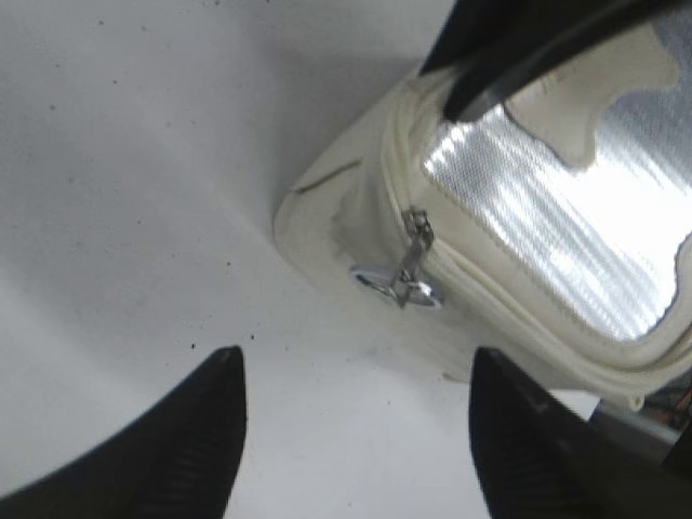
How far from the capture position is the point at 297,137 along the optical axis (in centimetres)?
29.6

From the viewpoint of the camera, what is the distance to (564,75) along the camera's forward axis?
187 millimetres

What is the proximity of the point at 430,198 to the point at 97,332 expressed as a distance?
0.171m

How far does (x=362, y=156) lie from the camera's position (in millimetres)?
179

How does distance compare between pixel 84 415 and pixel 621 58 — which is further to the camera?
pixel 84 415

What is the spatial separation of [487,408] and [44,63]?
0.253 m

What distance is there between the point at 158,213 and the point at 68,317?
2.42 inches

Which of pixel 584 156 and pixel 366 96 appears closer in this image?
pixel 584 156

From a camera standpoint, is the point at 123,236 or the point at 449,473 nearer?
the point at 123,236

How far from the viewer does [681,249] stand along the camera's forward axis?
19.7 cm

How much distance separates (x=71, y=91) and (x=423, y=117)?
18.4cm

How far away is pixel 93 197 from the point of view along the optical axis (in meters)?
0.252

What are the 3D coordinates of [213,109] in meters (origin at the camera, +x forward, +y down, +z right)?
(0.281, -0.069, -0.070)

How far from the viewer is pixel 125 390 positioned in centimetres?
24.4

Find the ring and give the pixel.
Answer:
(396, 284)

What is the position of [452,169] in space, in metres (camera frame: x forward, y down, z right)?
(0.164, -0.022, 0.033)

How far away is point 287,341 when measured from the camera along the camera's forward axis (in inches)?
10.85

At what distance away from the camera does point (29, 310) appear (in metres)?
0.235
